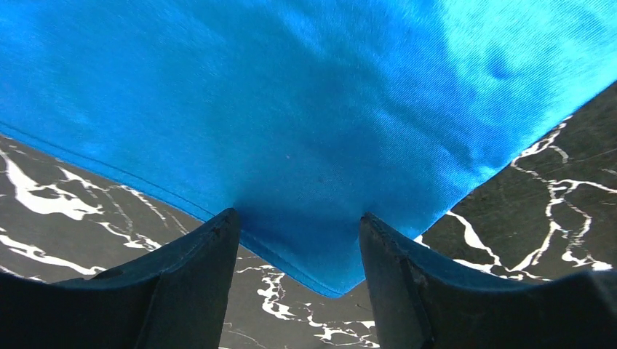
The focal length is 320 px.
How far are the fingers' ends from the cloth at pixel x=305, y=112?
About 52 mm

